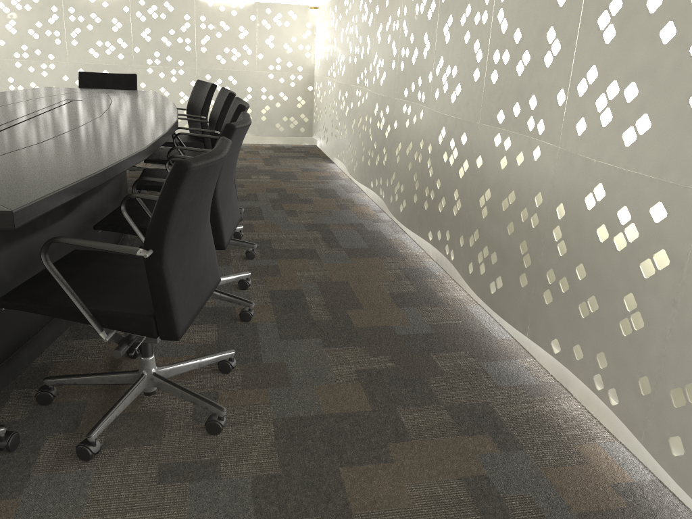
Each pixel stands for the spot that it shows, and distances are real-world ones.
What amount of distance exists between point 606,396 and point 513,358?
0.48m

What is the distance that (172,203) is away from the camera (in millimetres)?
1353

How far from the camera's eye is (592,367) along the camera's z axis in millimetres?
1730

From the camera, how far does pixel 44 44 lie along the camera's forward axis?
5645 millimetres

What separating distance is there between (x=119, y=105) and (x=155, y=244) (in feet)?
7.18

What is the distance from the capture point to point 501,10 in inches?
92.4

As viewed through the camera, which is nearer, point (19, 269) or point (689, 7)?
point (689, 7)

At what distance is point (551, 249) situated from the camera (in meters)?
1.90

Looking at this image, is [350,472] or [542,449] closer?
[350,472]

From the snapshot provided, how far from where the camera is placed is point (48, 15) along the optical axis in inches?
219

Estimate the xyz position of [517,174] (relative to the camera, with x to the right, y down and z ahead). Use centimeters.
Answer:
(61, -30, 213)

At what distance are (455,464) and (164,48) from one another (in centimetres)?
544

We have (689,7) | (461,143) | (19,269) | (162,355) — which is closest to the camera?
(689,7)

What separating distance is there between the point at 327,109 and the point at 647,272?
4.36m

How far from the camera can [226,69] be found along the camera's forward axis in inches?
237

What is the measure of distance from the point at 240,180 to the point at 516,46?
117 inches

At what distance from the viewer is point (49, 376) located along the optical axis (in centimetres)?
171

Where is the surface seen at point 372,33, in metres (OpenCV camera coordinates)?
(0.18, -1.49, 3.95)

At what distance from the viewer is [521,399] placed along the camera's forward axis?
74.1 inches

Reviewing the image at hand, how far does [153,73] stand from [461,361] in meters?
4.98

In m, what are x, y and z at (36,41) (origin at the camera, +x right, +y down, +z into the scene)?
(-2.91, -2.04, 5.62)

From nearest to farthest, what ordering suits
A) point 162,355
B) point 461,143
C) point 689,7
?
point 689,7 < point 162,355 < point 461,143

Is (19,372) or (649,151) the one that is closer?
(649,151)
